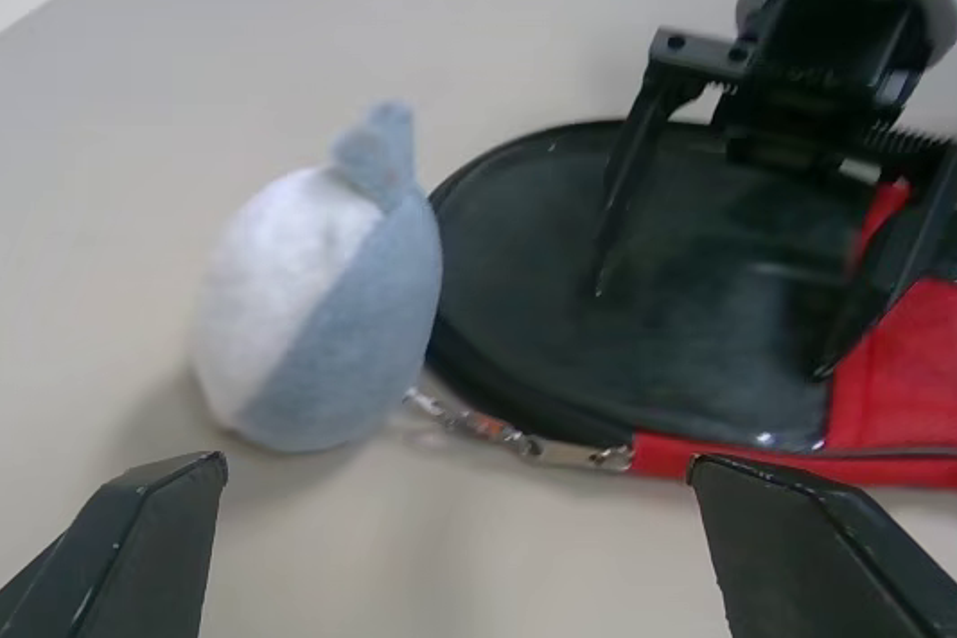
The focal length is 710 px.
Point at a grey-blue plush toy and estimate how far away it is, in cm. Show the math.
Position in the image: (324, 277)
Endpoints: (287, 450), (351, 131)
Size in pixels = sqrt((351 - 287)^2 + (450 - 131)^2) = 325 px
True size ≈ 8.1 cm
Depth = focal length * true size / size in pixels = 710 * 8.1 / 325 = 17.7 cm
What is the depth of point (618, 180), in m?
0.228
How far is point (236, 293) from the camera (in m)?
0.169
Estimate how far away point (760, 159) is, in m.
0.243
